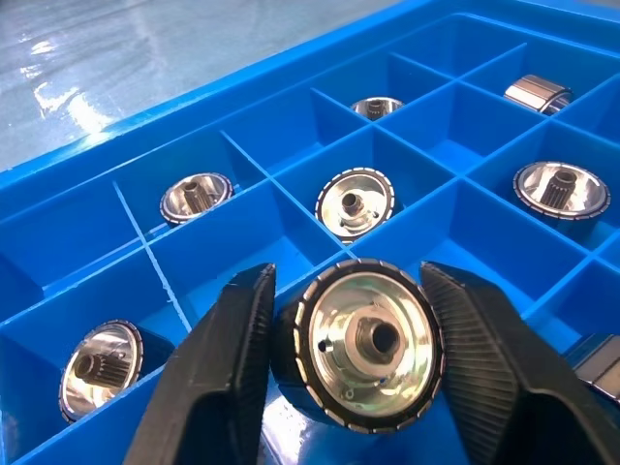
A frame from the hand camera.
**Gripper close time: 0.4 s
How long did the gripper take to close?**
0.4 s

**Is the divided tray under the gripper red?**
No, it's blue.

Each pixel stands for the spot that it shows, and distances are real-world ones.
**Length of the straight line joining the spot at (441, 191) and the spot at (49, 165)? Answer in a sentence.**
That's roughly 15.9 centimeters.

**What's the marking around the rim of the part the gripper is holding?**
Its dark rim has evenly spaced, light-colored dashes all the way around.

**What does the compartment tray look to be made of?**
It looks like molded plastic.

